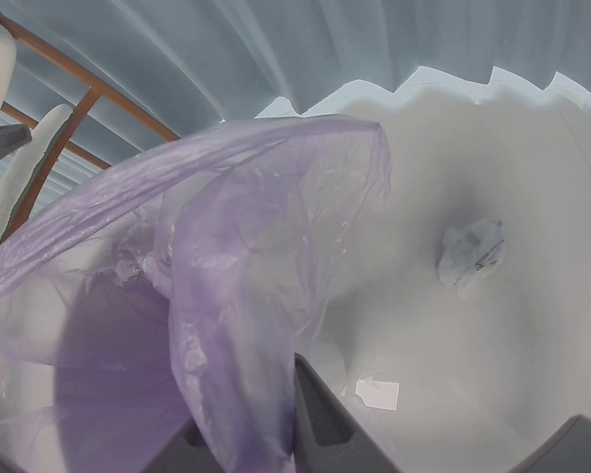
Q1. Give me the range from the camera to the spot at (339, 301). Use millimetres. Tell me briefly.
A1. Maybe 372 millimeters.

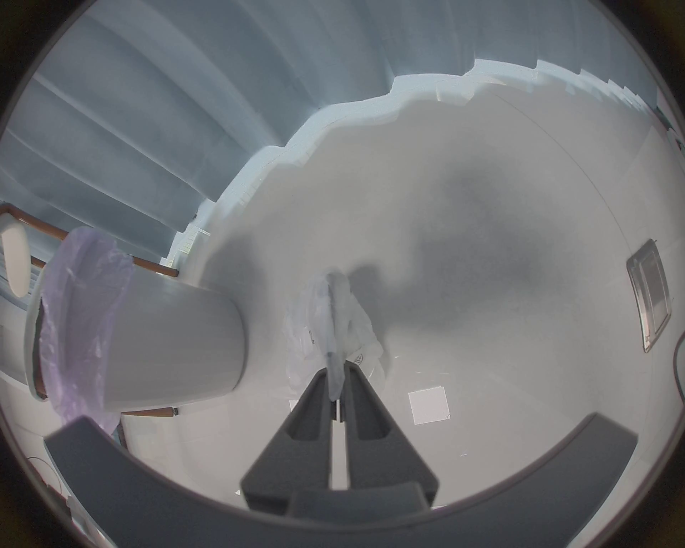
Q2. Give me the range from the camera to the spot at (202, 185). Use millimetres. Tell me briefly.
A2. Maybe 341 millimeters.

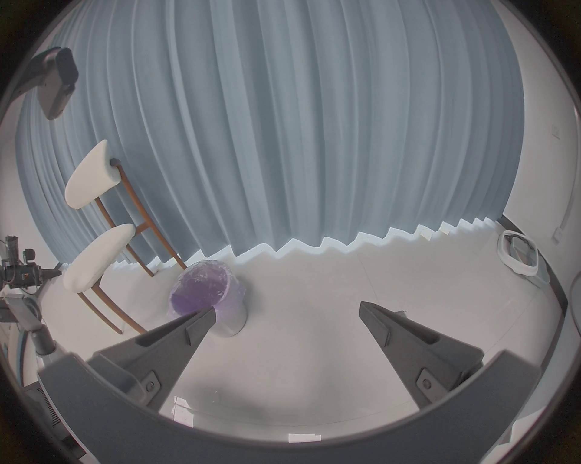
Q3. Give me the range from the camera to the spot at (237, 346). Use millimetres. Tell me briefly.
A3. Maybe 493 millimeters.

